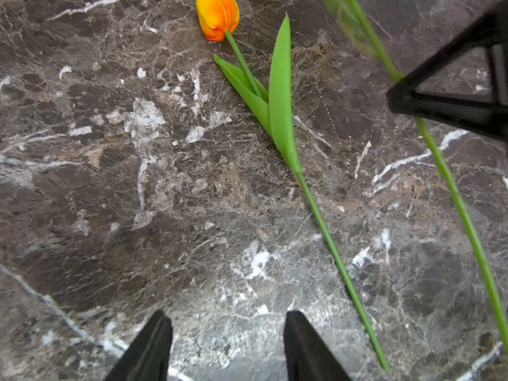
Input: Suppose you drive the end effector forward by 500 mm. Would you still come up short of the orange tulip bud near (217, 8)?
Options: Yes | No
Output: No
Input: In which lateral direction, left or right, does the green stem near (303, 183) sit relative to the gripper?
Options: right | left
Output: right
Input: What lateral offset do the fingertips have to make up to be aligned with the orange tulip bud near (217, 8) (millimetres)?
Output: 9 mm left
Input: If the end effector travels 300 mm straight along where it's pointed, does it stop short of the green stem near (303, 183)?
Options: Yes | No
Output: No
